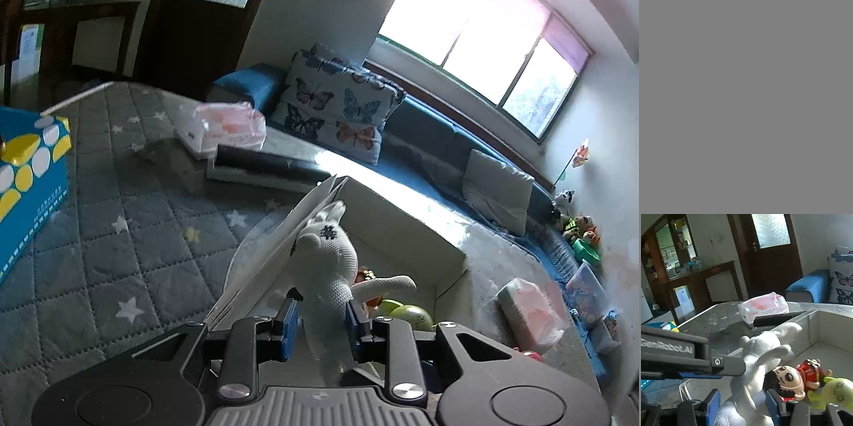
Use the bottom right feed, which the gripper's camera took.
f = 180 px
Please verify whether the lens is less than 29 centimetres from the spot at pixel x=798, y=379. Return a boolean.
true
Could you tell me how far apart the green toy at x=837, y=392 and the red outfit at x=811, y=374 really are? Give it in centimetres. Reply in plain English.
The red outfit at x=811, y=374 lies at a distance from the green toy at x=837, y=392 of about 4.8 centimetres.
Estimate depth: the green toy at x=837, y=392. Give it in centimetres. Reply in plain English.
From where the picture was taken, the green toy at x=837, y=392 is about 16.7 centimetres away.
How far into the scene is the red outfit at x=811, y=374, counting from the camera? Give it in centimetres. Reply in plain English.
The red outfit at x=811, y=374 lies at roughly 21.2 centimetres from the camera.
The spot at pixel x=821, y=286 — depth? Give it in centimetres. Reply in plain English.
Along the camera's viewing axis, the spot at pixel x=821, y=286 is 134.3 centimetres out.
